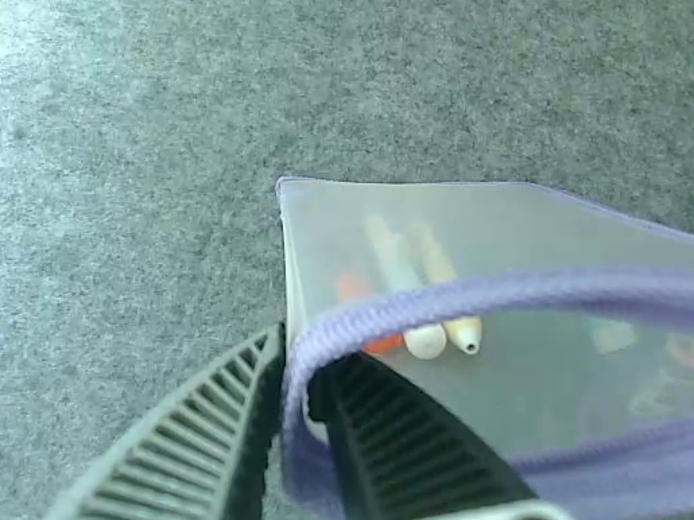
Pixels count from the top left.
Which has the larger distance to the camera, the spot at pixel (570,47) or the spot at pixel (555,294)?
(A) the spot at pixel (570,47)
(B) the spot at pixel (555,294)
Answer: A
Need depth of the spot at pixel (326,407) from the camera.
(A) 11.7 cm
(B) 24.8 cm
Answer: A
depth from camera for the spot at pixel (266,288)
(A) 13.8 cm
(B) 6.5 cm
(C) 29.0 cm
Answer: C
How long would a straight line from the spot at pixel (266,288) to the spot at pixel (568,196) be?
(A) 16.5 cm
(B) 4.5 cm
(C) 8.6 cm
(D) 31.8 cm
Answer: A
